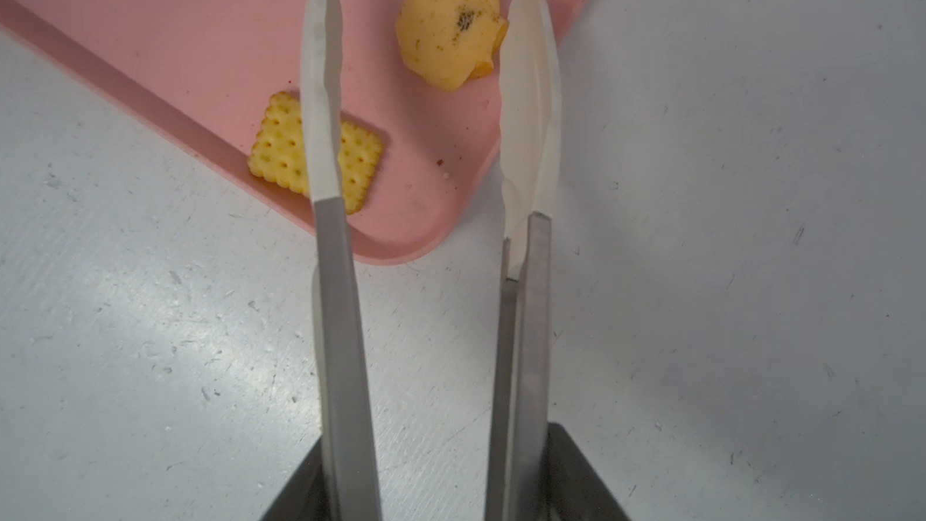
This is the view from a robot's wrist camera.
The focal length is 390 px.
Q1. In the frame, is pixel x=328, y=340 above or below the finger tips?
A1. above

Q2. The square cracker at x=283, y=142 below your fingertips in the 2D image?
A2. no

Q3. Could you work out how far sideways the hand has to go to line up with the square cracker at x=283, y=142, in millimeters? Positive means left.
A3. +54

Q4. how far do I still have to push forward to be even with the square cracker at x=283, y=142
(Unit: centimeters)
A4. 8.8

